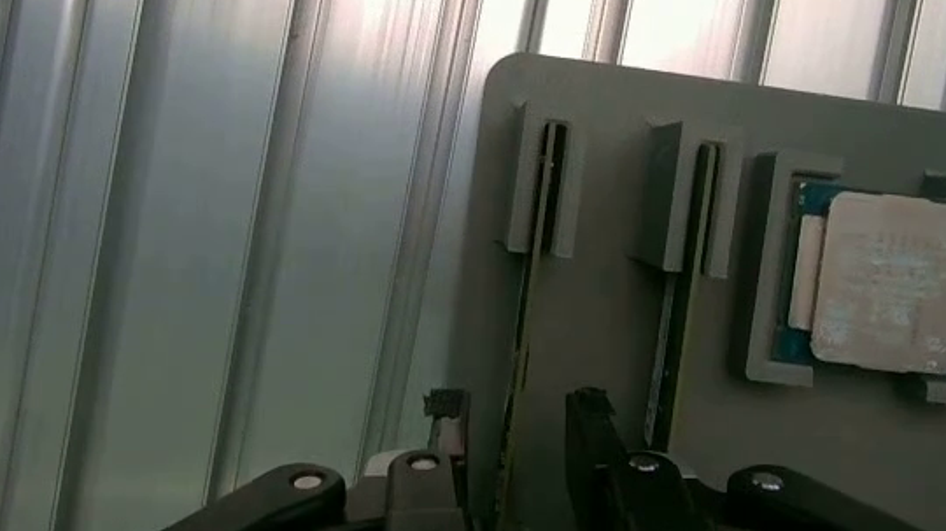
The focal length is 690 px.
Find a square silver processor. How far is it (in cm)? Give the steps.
Location: (890, 311)
Edge pixels: (880, 369), (909, 198)
Size in the image = sqrt((909 - 880)^2 + (369 - 198)^2) = 173 px
Real size: about 4.3 cm
Depth = focal length * real size / size in the image = 690 * 4.3 / 173 = 17.2 cm
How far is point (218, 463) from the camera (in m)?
0.186
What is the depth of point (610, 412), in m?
0.132
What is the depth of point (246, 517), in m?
0.089
